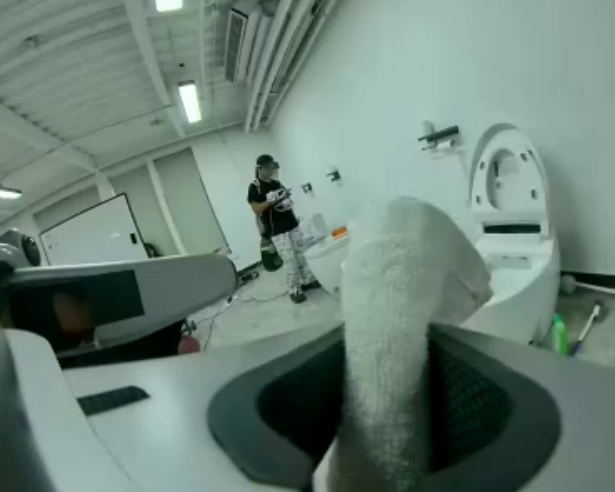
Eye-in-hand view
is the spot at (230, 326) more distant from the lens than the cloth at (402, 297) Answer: Yes
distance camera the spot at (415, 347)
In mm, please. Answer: 89 mm
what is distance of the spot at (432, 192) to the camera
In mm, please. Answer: 1700 mm
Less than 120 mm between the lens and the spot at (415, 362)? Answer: Yes
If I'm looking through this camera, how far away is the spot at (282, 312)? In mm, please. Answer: 2740 mm
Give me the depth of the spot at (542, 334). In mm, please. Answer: 795 mm
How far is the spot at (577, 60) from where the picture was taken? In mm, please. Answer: 466 mm
